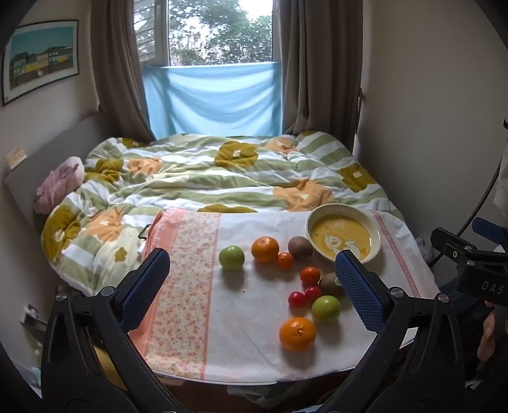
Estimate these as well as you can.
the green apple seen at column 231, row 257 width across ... 5.1 centimetres
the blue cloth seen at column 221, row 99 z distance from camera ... 144.7 centimetres
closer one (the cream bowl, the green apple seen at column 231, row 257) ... the green apple
